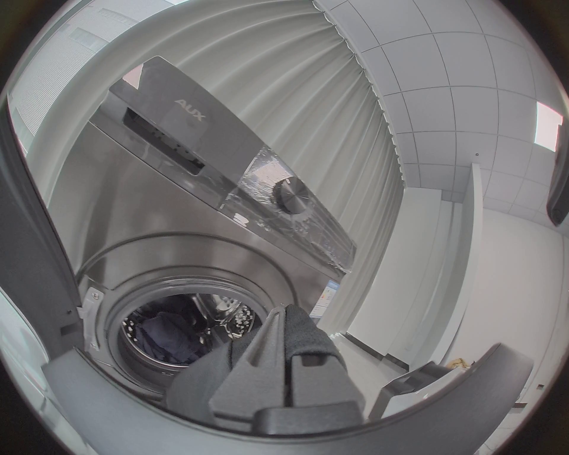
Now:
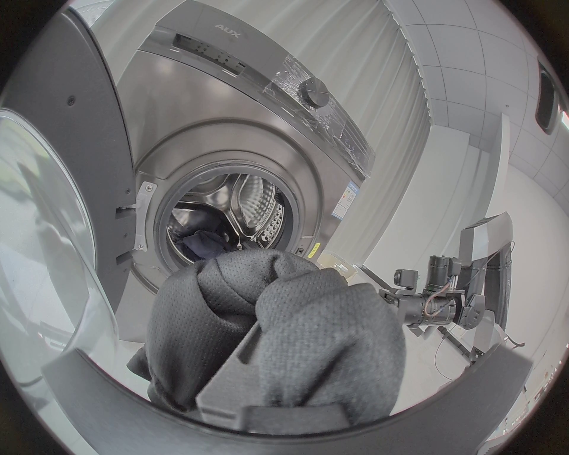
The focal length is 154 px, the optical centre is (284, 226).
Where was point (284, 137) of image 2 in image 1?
[251, 249]
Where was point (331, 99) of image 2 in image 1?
[311, 198]
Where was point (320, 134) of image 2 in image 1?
[296, 242]
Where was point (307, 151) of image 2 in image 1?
[280, 263]
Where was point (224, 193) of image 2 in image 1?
hidden
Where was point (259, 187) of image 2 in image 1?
hidden
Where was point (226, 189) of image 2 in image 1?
hidden
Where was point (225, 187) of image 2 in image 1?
hidden
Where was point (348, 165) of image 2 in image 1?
[327, 266]
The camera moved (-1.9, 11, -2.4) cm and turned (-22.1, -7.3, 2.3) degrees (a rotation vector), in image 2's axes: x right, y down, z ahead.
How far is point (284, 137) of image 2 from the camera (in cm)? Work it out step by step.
Match in image 1: (251, 249)
Lens distortion: too large to triangulate
Depth ≈ 25.6 cm
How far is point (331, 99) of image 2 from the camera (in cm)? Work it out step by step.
Match in image 1: (311, 198)
Lens distortion: too large to triangulate
Depth ≈ 25.4 cm
